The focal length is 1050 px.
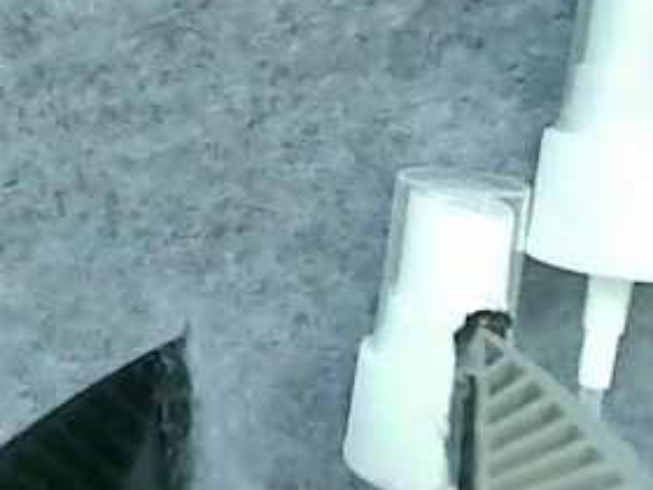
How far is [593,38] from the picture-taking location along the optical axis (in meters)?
0.131

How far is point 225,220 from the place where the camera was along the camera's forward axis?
0.493 feet

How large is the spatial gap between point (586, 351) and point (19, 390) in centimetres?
8.3

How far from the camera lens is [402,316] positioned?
141mm

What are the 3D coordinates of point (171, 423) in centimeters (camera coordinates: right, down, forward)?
(-1.9, 2.2, 12.6)

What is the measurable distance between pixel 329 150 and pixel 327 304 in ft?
0.074

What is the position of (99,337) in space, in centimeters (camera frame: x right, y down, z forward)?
(-3.4, 1.4, 15.5)

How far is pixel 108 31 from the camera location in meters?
0.143

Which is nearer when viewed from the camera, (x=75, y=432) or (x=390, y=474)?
(x=75, y=432)

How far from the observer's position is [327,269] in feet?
0.499

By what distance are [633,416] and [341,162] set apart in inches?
2.22

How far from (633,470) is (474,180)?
0.052m

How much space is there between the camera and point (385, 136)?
14.7cm

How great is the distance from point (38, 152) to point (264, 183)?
3.3cm

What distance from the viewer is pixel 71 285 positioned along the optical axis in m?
0.153

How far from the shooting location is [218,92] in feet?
0.477

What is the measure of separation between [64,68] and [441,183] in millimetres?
55

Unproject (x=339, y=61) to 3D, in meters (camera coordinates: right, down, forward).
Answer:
(0.002, -0.025, 0.144)

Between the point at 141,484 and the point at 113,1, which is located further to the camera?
the point at 113,1

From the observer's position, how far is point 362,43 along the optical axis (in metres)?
0.144

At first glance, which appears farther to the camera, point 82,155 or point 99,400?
point 82,155
